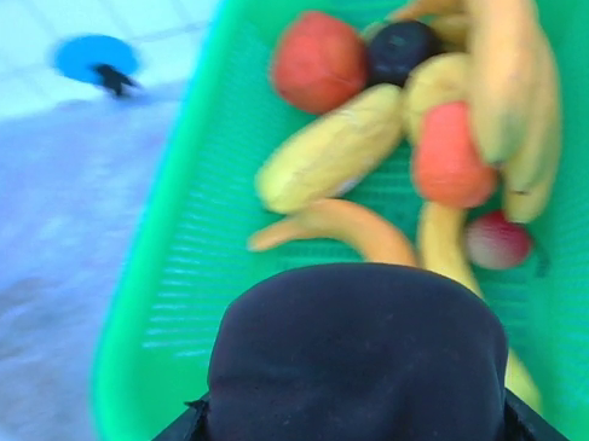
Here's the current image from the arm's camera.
Along the camera's viewing axis, the basket at column 588, row 325 is 23.2 cm out.
Seen from the camera, the large dark purple fruit at column 402, row 44 lies at a depth of 33.9 cm.
The straight-line distance between the large dark purple fruit at column 402, row 44 and the red fruit at column 498, row 245 is 16.3 cm.
